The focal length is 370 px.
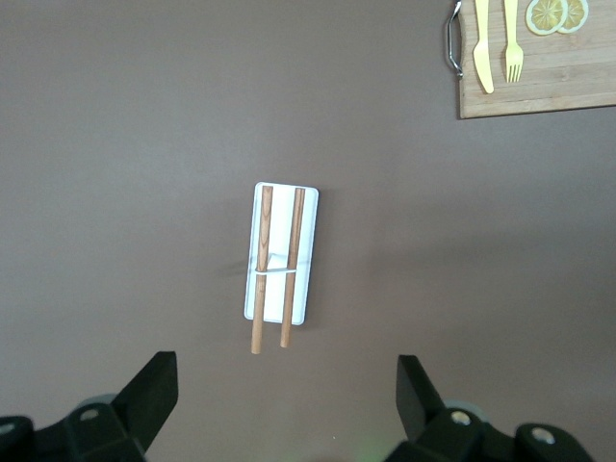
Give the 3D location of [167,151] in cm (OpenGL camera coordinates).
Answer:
(-23.9, 13.9, -62.0)

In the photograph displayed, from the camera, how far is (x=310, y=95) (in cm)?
60.4

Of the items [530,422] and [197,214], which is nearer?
[197,214]

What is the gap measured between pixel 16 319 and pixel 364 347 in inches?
24.63

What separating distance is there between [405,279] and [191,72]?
49.6cm

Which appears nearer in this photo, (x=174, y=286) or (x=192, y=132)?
(x=192, y=132)

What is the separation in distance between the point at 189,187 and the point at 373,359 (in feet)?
1.450

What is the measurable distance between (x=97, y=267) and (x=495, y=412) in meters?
0.761

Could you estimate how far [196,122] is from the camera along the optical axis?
0.613 m

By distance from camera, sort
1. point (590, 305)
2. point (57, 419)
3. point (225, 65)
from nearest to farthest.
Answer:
point (225, 65), point (590, 305), point (57, 419)

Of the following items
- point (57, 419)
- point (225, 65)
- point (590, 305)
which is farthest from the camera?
point (57, 419)

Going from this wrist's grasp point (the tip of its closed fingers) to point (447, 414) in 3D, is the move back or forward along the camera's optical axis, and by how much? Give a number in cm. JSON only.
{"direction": "back", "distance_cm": 5.6}

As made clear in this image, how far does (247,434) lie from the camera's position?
2.278 feet

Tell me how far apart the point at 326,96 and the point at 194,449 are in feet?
2.238

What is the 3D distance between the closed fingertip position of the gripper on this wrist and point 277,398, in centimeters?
57.4

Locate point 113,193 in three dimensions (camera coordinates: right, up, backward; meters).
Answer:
(-0.337, 0.070, -0.631)

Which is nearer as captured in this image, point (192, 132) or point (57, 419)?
point (192, 132)

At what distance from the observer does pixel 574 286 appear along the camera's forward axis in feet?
2.108

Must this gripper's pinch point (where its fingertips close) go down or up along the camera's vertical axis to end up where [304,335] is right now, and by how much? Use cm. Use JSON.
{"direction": "down", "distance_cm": 11.6}

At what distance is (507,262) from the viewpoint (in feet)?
2.093

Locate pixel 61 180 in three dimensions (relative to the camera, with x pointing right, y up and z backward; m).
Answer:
(-0.425, 0.093, -0.629)

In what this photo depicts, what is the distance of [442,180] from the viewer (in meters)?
0.620

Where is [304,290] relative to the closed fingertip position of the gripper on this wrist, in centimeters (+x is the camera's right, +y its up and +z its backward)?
(-0.1, -3.2, -47.5)

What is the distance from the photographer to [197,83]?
60.3cm

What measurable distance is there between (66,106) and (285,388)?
0.612 m

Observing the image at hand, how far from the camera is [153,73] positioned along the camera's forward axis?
0.602m

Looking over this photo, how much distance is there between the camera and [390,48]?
0.592m
